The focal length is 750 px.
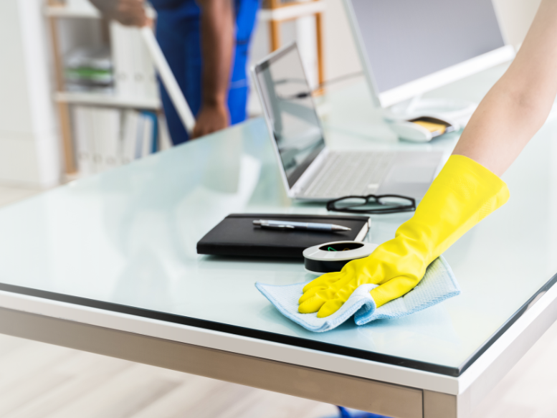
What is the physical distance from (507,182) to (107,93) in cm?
288

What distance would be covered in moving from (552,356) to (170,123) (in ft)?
5.59

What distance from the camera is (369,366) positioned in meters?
0.72

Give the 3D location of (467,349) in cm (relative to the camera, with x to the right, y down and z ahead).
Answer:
(18, 14, 73)

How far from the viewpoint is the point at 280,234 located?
3.40 ft

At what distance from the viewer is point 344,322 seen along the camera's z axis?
31.2 inches

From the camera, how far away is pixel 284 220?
3.53 ft

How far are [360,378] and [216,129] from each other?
5.06 ft

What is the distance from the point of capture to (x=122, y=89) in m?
3.76

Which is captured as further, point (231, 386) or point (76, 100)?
point (76, 100)

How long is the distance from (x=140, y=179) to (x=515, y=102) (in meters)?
0.76

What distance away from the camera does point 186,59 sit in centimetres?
293

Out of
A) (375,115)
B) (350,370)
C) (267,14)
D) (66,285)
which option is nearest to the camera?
(350,370)

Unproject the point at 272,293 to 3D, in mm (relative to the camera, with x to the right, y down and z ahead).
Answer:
(-7, 96, 855)

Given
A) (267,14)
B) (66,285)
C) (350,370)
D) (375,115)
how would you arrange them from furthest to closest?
(267,14)
(375,115)
(66,285)
(350,370)

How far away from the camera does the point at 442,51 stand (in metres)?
1.78

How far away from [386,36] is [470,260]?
0.81 metres

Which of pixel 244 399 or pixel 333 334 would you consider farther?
pixel 244 399

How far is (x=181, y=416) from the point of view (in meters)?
1.87

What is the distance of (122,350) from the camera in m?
0.89

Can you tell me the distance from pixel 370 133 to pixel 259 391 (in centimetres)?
73

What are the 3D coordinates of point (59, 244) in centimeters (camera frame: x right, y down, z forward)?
(-32, 5, 112)

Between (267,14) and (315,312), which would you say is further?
(267,14)
